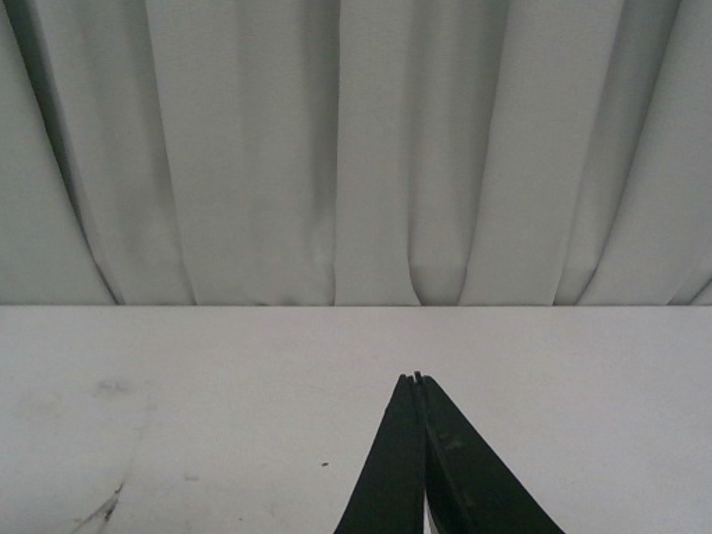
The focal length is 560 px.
Tell me if pixel 247,406 is farther away than pixel 181,519. Reply YES or NO.
=> YES.
How far is pixel 351,211 from where the picture was taken?
=> Around 19.2 inches.
depth of pixel 68,17
=> Around 15.6 inches.
